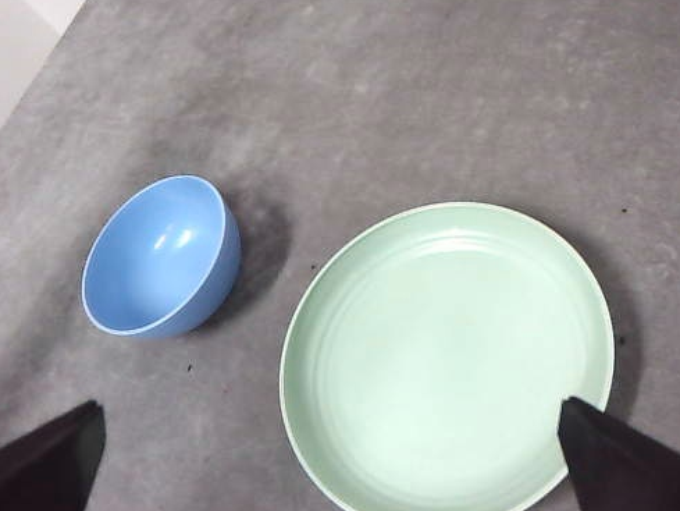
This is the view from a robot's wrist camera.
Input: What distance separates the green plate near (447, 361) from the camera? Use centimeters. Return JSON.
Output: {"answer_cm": 37.5}
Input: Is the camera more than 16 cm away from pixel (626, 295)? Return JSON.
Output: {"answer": true}
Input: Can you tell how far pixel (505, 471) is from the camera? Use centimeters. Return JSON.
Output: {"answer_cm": 33.2}
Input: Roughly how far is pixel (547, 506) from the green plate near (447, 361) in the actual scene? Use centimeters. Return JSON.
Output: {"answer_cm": 9.4}
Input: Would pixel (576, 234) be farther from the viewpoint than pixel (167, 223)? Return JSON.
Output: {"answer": false}
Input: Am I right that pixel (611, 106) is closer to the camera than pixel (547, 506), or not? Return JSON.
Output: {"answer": false}
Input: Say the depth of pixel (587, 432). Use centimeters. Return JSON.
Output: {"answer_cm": 10.9}
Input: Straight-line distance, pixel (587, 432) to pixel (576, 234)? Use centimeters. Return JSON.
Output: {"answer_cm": 29.5}
